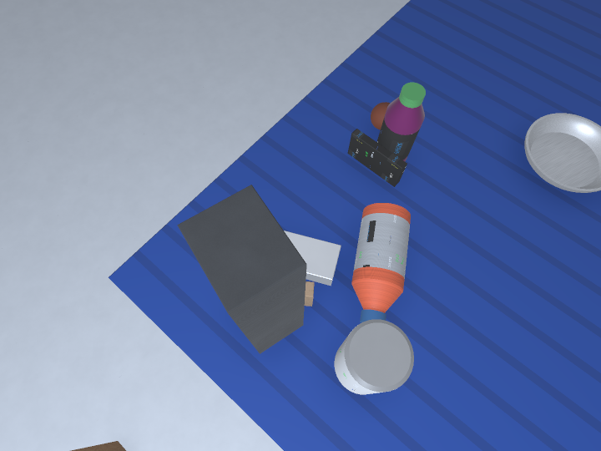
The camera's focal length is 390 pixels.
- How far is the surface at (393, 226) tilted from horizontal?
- 11 degrees.
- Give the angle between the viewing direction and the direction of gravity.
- 25 degrees.
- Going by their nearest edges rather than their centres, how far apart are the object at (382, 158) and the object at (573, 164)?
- 0.19 m.
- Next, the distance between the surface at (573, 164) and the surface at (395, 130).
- 0.30 m.
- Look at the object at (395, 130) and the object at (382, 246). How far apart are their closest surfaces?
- 0.10 m.
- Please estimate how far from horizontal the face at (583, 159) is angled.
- 0 degrees.
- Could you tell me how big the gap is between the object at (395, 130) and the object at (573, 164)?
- 0.17 m.
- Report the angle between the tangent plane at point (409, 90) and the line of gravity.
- 90 degrees.
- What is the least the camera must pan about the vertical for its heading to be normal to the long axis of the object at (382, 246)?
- 78 degrees.
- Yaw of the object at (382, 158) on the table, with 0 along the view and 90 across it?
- 48 degrees.
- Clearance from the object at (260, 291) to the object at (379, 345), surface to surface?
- 0.05 m.
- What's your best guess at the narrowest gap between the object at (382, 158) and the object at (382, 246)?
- 0.06 m.
